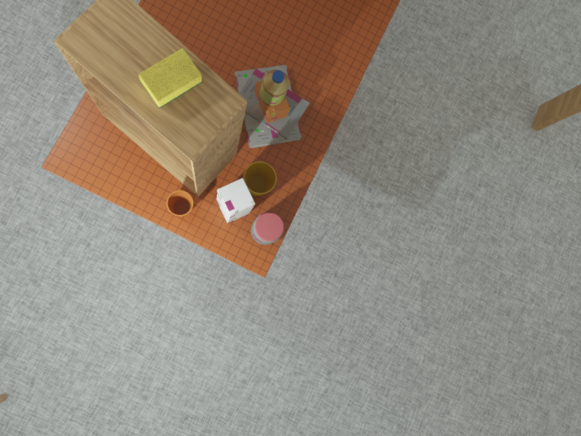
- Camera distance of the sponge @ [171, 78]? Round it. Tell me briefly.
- 1.0 m or so.
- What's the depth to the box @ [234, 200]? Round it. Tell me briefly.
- Roughly 1.3 m from the viewpoint.
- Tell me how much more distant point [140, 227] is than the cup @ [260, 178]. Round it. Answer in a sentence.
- It's 0.8 m farther away.
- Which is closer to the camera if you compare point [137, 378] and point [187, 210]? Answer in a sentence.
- Point [187, 210] is nearer.
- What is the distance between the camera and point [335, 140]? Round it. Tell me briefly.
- About 2.5 m from the camera.
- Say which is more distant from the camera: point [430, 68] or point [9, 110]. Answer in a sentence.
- Point [430, 68] is the farther one.
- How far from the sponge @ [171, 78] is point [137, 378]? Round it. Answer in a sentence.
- They're about 1.6 m apart.
